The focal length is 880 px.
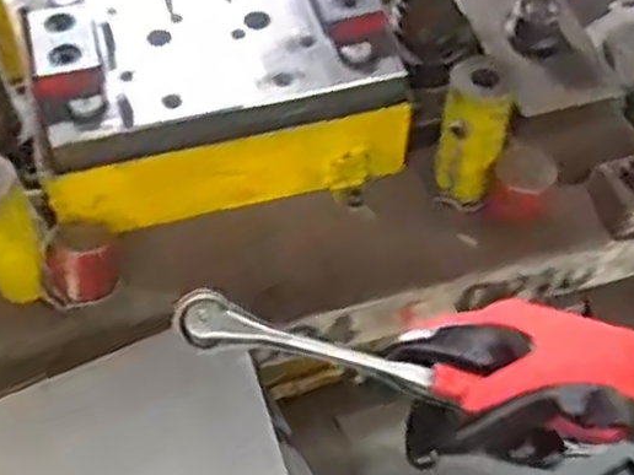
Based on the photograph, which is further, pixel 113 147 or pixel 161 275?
pixel 161 275

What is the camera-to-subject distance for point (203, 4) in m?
0.602

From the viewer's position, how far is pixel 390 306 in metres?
0.578

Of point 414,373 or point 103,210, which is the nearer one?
point 414,373

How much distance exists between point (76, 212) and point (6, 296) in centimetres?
6.8

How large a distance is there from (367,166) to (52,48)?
0.715 feet

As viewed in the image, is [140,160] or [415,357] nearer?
[415,357]

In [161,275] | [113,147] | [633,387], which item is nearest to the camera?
[633,387]

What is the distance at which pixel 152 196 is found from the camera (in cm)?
56.8

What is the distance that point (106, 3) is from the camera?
1.964ft

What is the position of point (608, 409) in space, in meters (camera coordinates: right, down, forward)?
(0.131, 0.077, 0.387)

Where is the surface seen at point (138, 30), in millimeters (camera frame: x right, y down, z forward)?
(-117, -134, 586)

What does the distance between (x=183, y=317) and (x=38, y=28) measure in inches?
9.77

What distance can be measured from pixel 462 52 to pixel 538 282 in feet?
0.596

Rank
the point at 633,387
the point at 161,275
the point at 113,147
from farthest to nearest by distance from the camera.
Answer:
the point at 161,275
the point at 113,147
the point at 633,387

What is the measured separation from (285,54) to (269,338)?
222 mm

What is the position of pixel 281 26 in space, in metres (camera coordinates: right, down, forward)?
(-0.023, -0.137, 0.585)

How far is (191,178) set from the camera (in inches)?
22.53

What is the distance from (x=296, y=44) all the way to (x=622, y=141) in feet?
0.896

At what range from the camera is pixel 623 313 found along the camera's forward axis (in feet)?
2.307

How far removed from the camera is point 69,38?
1.860 ft

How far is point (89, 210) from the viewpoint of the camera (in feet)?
1.816

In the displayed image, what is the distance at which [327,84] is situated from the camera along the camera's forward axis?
1.840ft
